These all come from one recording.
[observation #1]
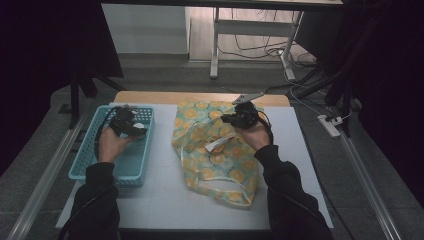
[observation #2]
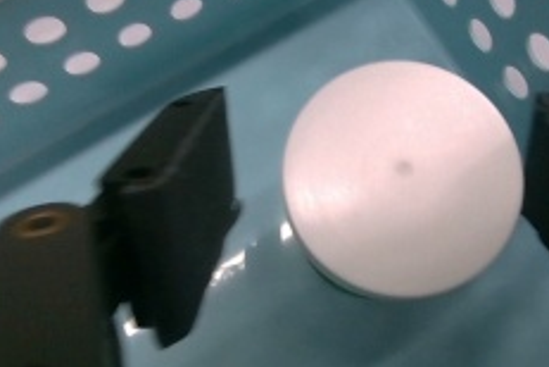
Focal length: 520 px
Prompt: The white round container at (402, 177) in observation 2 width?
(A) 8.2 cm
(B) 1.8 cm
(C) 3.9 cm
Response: C

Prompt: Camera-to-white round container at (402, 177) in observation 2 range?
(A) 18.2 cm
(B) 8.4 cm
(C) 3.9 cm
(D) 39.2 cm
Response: B

